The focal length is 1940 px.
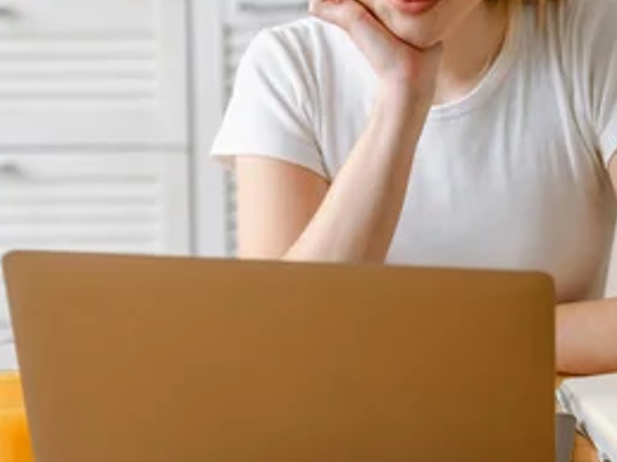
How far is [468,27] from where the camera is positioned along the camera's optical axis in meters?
1.89

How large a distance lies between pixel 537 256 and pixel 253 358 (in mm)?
714

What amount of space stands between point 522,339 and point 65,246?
6.25 ft

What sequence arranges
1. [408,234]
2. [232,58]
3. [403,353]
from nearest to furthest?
[403,353] < [408,234] < [232,58]

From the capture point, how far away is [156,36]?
117 inches

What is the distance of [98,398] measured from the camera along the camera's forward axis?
130 centimetres

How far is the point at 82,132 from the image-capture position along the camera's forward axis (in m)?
3.02

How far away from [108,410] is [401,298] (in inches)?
8.8

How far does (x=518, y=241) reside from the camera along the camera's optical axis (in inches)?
75.2

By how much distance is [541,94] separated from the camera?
190 cm

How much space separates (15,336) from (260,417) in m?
0.17

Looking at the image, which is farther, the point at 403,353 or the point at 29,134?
the point at 29,134

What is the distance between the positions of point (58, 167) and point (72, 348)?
5.81 ft

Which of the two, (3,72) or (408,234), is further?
(3,72)

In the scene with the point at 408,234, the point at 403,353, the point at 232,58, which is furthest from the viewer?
the point at 232,58

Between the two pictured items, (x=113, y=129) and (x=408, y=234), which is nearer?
(x=408, y=234)

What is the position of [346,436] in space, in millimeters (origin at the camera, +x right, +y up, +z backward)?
(25, -133, -1267)

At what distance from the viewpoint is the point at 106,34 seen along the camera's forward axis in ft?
9.76

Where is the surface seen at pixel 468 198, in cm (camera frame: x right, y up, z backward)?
(16, 3, -190)

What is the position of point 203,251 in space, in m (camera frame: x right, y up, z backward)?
(-0.17, -0.03, -3.10)

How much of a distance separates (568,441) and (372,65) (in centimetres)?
45

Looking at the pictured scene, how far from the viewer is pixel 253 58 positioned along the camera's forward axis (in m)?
1.95

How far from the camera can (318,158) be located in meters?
1.91
